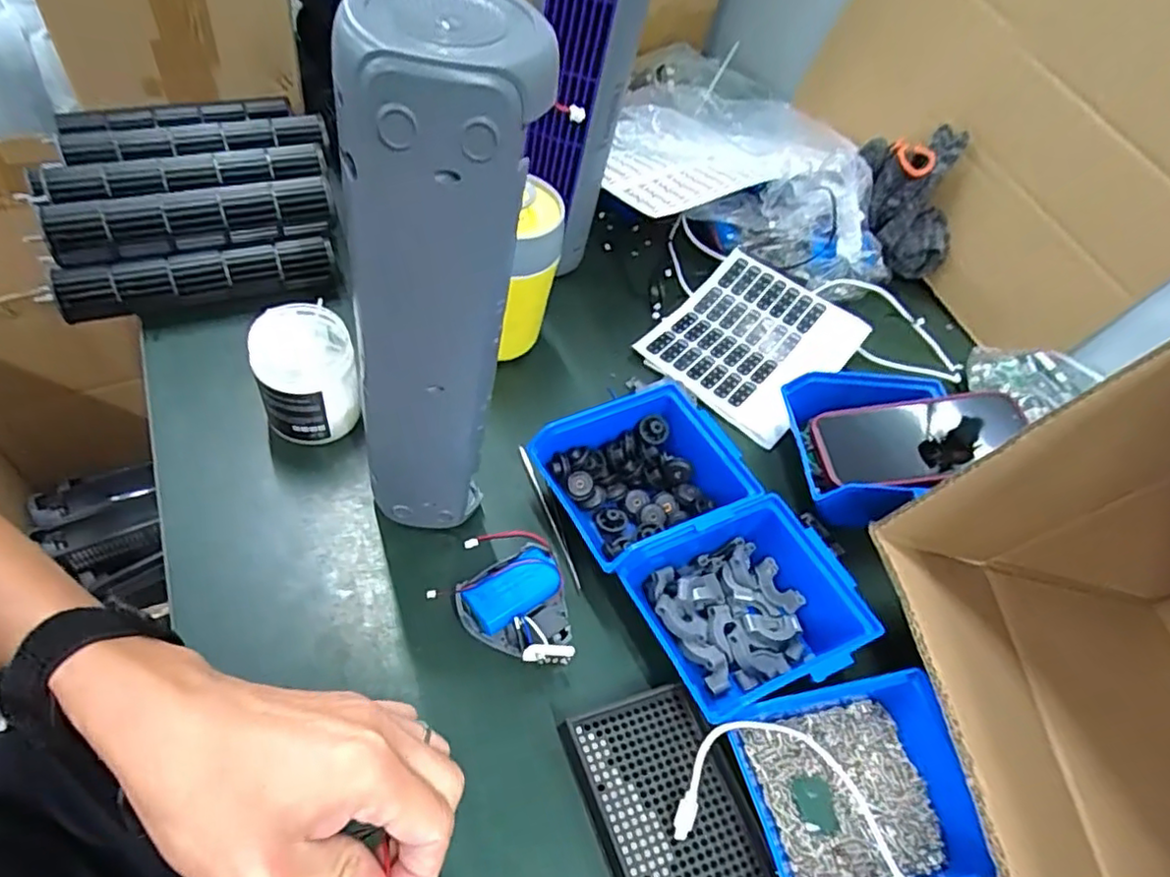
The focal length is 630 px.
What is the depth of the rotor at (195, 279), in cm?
55.7
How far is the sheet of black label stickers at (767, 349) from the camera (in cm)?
60.5
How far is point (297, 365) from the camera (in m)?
0.455
